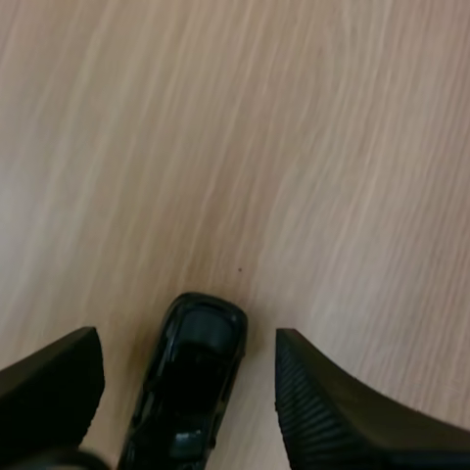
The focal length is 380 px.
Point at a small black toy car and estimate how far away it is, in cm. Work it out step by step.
Position in the image: (200, 350)
Edges: (146, 376), (226, 402)
Apparent span = √((226 − 146)² + (402 − 376)²) = 84 px
True span ≈ 2.6 cm
Distance from the camera = focal length × true span ÷ apparent span = 380 × 2.6 ÷ 84 = 11.8 cm
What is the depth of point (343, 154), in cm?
13.9
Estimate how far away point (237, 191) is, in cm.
13.5
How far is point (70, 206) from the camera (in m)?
0.130
